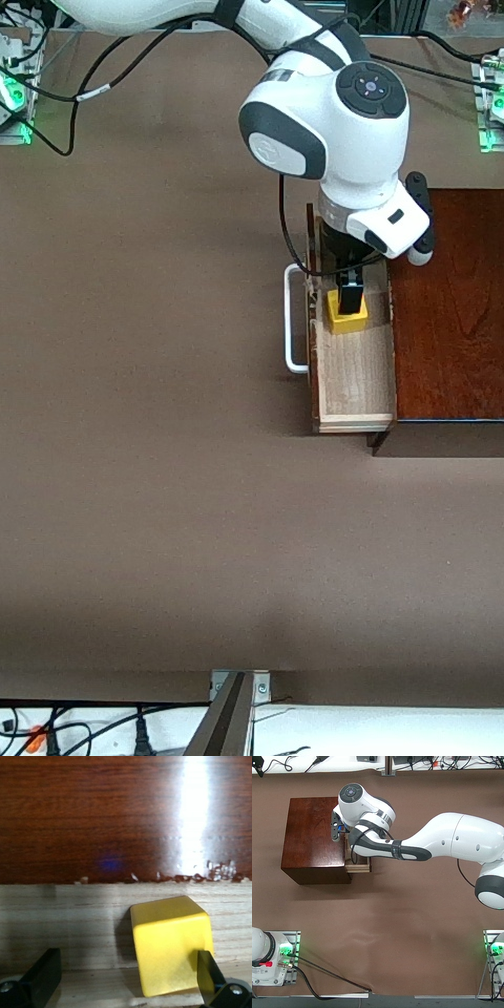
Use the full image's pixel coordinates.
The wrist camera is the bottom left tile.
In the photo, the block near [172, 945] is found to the right of the gripper.
